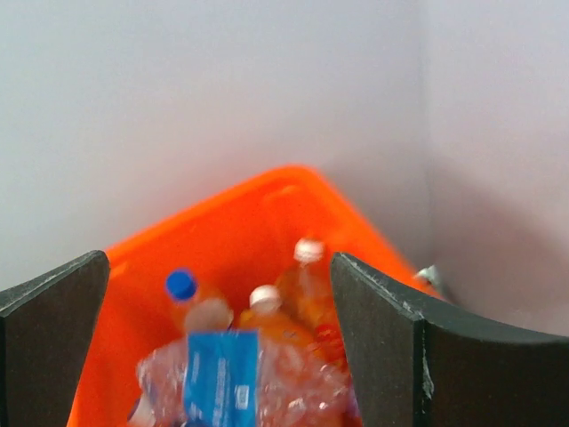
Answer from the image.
If this photo were mirrored horizontally, which would appear on the left, the orange-tinted bottle at pixel (303, 286) or the blue-capped bottle at pixel (202, 311)? The orange-tinted bottle
Suppose a bug flipped the camera feed horizontally. Would the blue-capped bottle at pixel (202, 311) then show up to the left or right of the orange-tinted bottle at pixel (303, 286)? Right
